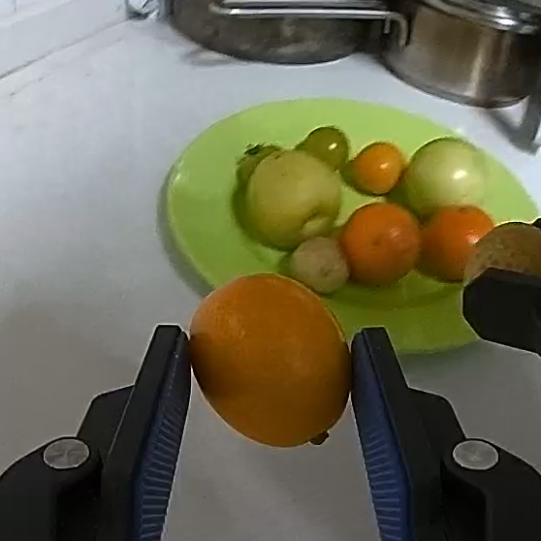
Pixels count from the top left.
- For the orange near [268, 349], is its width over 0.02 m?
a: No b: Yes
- b
